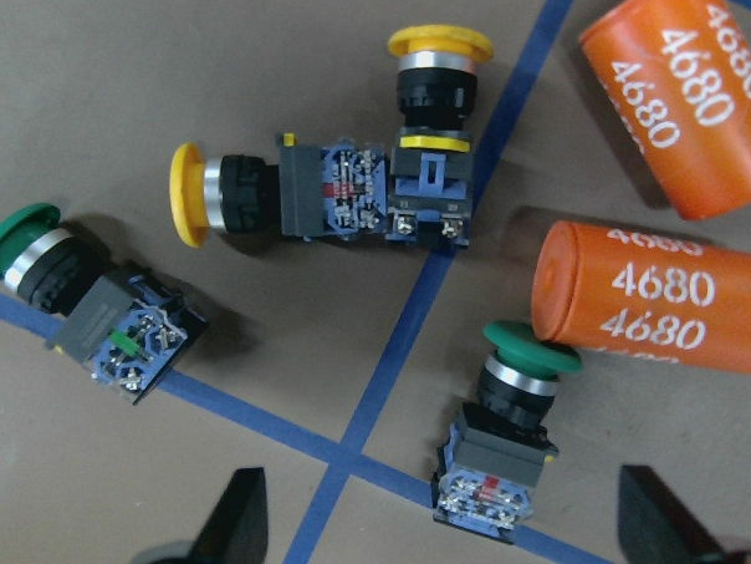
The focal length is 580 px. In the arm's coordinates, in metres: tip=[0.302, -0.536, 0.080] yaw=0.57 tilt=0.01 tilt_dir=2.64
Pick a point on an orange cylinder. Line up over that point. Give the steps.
Orange cylinder: pixel (653, 296)
Spot straight below the gripper: (431, 387)
Gap right in the picture ≈ 0.072 m
Gap up in the picture ≈ 0.044 m
Picture right, in the arm's axes = (cos(yaw), sin(yaw)) = (cos(0.57), sin(0.57)) = (0.842, 0.540)
Picture up, in the arm's axes = (-sin(yaw), cos(yaw)) = (-0.540, 0.842)
Move = gap right × picture right + gap up × picture up = 0.072 × (0.842, 0.540) + 0.044 × (-0.540, 0.842) = (0.037, 0.076) m
Target = tip + move = (0.302, -0.536) + (0.037, 0.076) = (0.339, -0.460) m
Distance to move = √(0.037² + 0.076²) = 0.085 m
Lined up already (within 0.02 m)? 0.085 ≥ 0.02, so no
